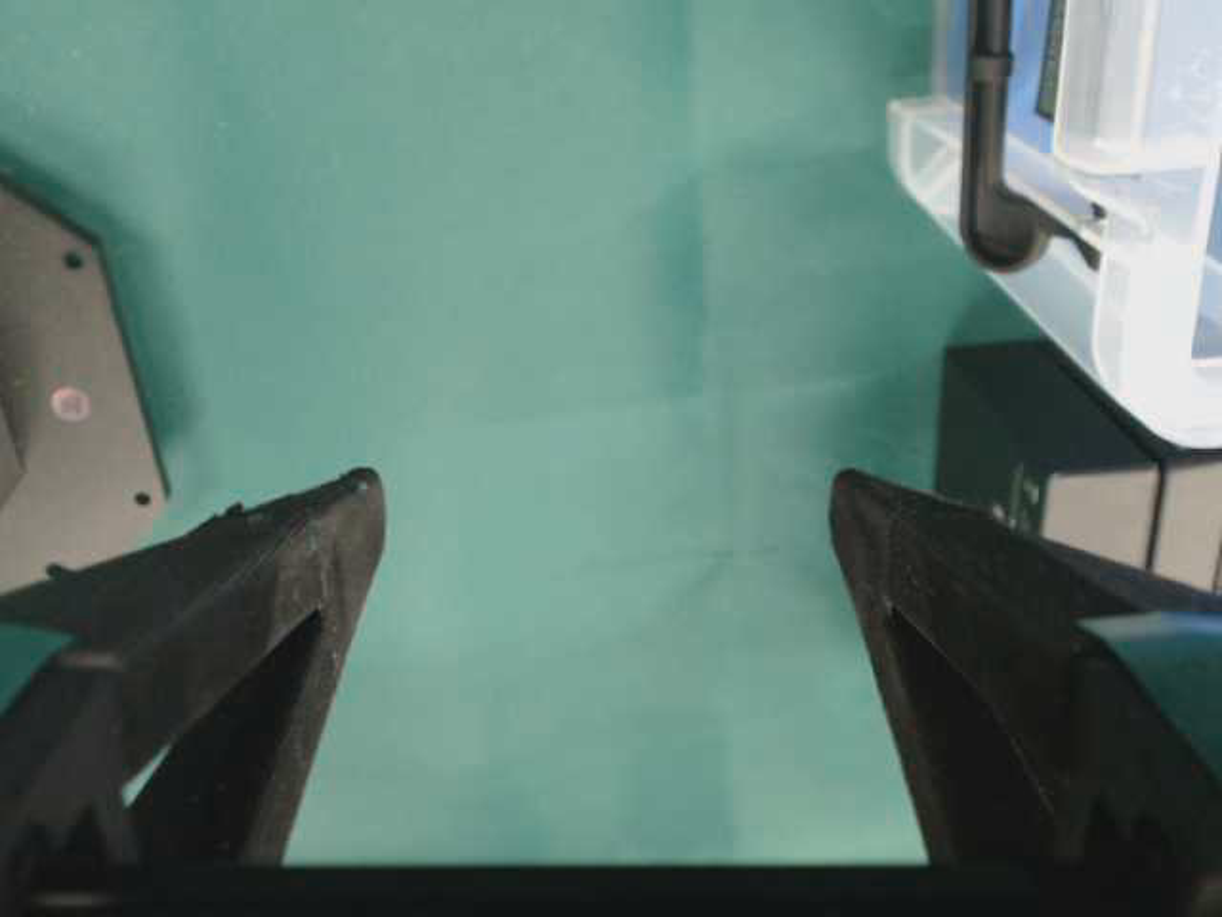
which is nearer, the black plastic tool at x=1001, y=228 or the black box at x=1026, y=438 black plastic tool
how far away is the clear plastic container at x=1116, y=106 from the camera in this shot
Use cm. 21.2
